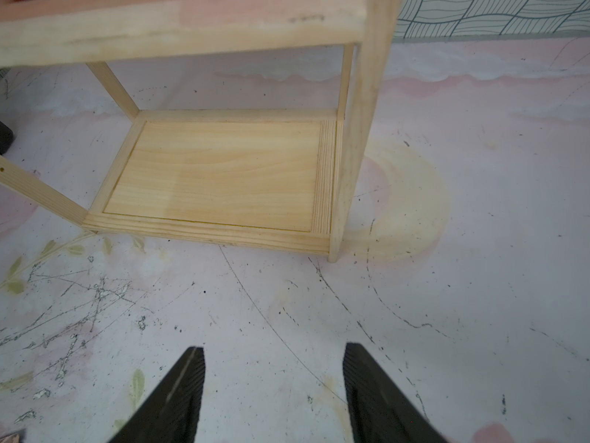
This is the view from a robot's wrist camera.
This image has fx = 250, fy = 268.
Q: distance between pixel (483, 248) and pixel (429, 249)? In inches, please. Format: JSON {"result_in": 1.9}
Distance from pixel (472, 36) to pixel (48, 32)? In inches, please. Format: JSON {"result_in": 20.9}
depth from camera for pixel (363, 85)
In inches, please. Format: JSON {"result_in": 3.5}
How much distance separates the camera from pixel (483, 248)? In inches, please. Format: JSON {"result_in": 10.3}
I need to know which is nearer the camera, pixel (490, 177) or pixel (472, 36). Format: JSON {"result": "pixel (490, 177)"}
Estimate the camera's range to pixel (429, 249). In inches, please. Format: JSON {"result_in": 10.4}
How far is pixel (48, 32) from where the picture was taken? In inches, please. Format: JSON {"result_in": 3.4}
what is distance of pixel (17, 270) to the camera
In inches, please. Format: JSON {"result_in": 11.0}
